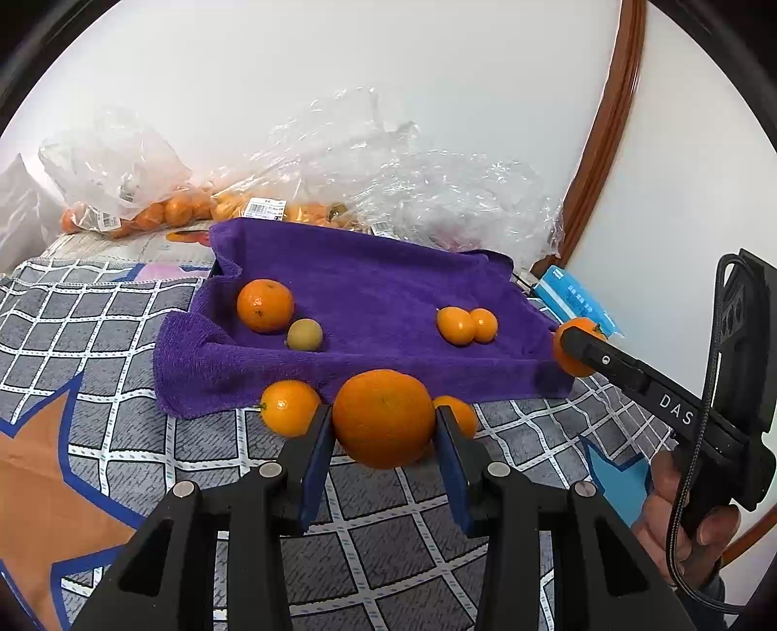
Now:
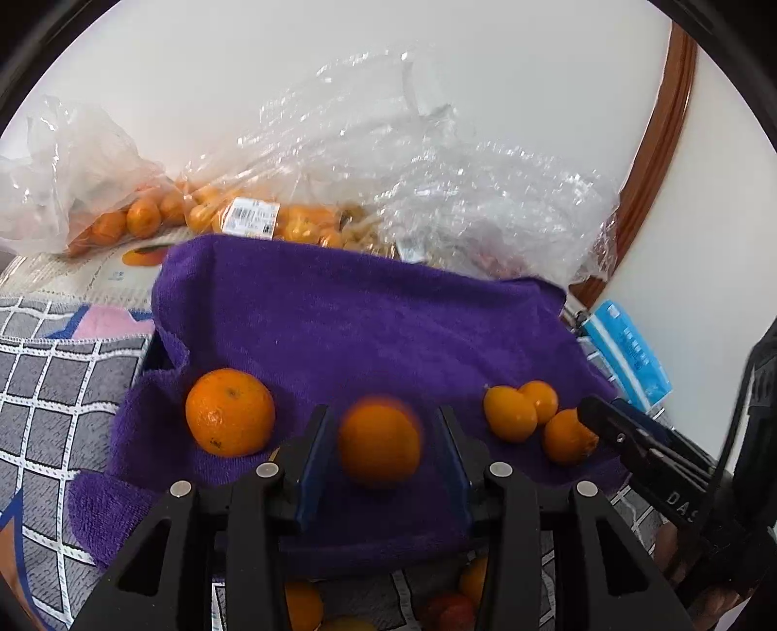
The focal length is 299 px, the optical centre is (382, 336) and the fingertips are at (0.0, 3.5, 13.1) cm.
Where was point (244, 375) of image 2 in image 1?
[277, 282]
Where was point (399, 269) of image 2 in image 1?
[374, 241]
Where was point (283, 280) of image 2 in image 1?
[293, 247]
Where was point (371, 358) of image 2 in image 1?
[356, 294]
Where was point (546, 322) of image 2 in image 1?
[492, 278]
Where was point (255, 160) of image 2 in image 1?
[265, 170]
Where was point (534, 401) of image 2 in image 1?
[477, 320]
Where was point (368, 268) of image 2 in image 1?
[352, 242]
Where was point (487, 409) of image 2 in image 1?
[439, 320]
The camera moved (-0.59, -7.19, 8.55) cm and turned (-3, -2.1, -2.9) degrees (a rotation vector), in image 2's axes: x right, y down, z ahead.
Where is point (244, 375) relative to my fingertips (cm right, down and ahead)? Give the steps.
In image 1: (277, 282)
Lens distortion: small
With the camera's turn undone = (277, 282) rotated by (3, 2.1, 2.9) degrees = (291, 261)
Shift in y = 261 - 375 = -114 px
Pixels from centre = 261 - 336 = -75 px
Depth = (focal length * move down - pixels from centre * move ahead) / shift = (299 * (-7.19) - (-75) * 8.55) / (-114) = (-2149.81 - (-641.25)) / (-114) = -1508.56 / (-114) = 13.2 cm
Right of the camera ~ -6.6 cm
Down from the camera ~ 1.9 cm
From the fingertips = (right, down, depth) - fingertips = (-6.6, 1.9, 13.2) - (0.0, 3.5, 13.1) = (-6.6, -1.6, 0.1) cm
Is that point where the fingertips would close? no
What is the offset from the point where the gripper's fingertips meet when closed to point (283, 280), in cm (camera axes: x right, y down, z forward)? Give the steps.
In image 1: (293, 247)
Lens distortion: too large to triangulate
Depth by eye ~ 20.6 cm
Right of the camera ~ -7.2 cm
Down from the camera ~ -4.0 cm
From the fingertips = (right, down, depth) - fingertips = (-7.2, -4.0, 20.6) - (0.0, 3.5, 13.1) = (-7.2, -7.5, 7.5) cm
Is that point where the fingertips would close? no
